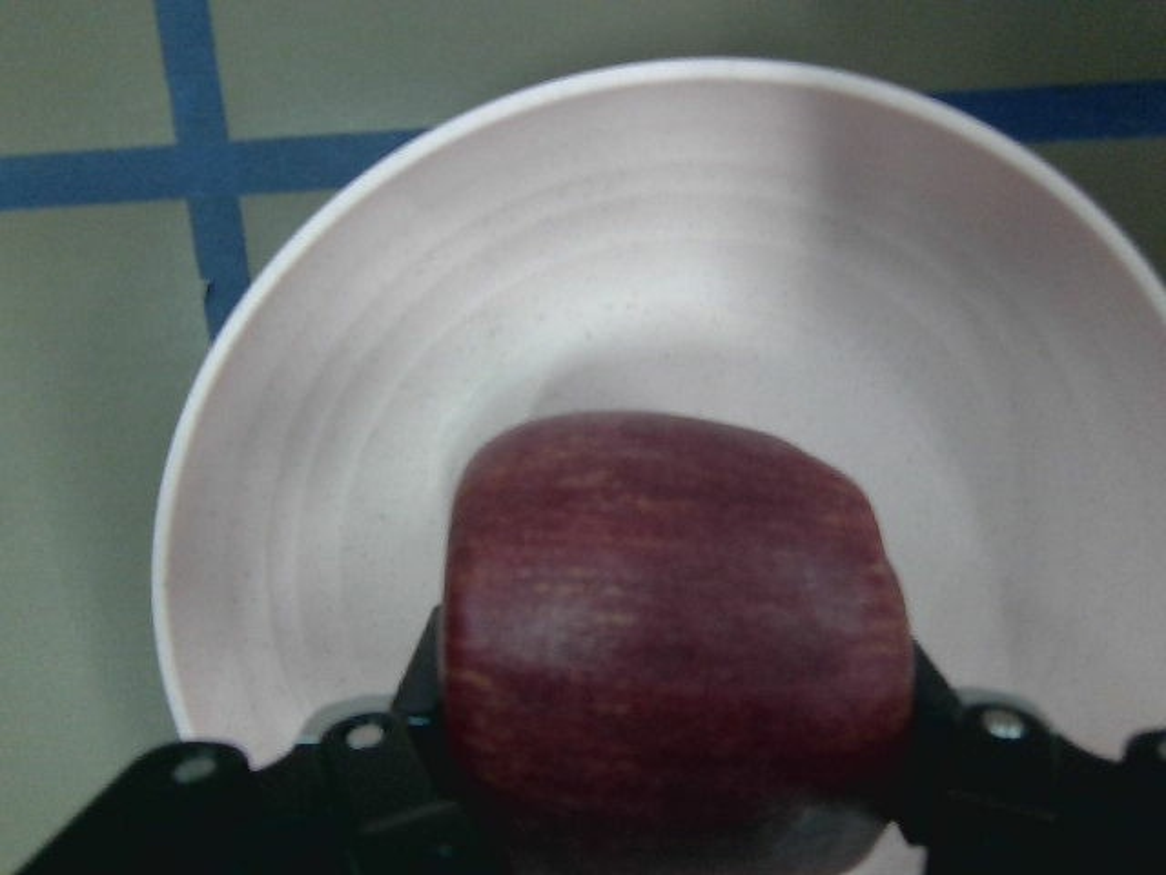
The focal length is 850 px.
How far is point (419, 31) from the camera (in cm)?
15.5
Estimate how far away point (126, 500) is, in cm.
18.0
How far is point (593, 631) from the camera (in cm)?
10.7
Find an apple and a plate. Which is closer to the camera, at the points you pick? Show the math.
Apple: pixel (678, 664), depth ≈ 10.6 cm
Plate: pixel (798, 254), depth ≈ 15.8 cm
Compare the depths: 10.6 < 15.8
Closer: apple
